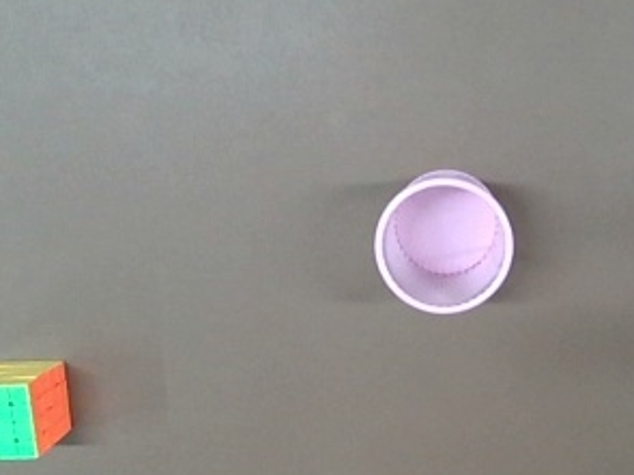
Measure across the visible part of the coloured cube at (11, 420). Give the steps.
Actual size ≈ 7.7 cm
Edge pixels: (11, 362), (11, 458)
Apparent size = 458 - 362 = 96 px
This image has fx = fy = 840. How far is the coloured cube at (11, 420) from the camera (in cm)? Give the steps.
Distance = focal length * actual size / apparent size = 840 * 7.7 / 96 = 67.4 cm
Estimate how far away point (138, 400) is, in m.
0.68
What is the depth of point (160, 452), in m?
0.69
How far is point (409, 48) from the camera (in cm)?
61.7
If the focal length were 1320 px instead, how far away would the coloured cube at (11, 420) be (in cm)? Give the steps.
Distance = focal length * actual size / apparent size = 1320 * 7.7 / 96 = 105.9 cm
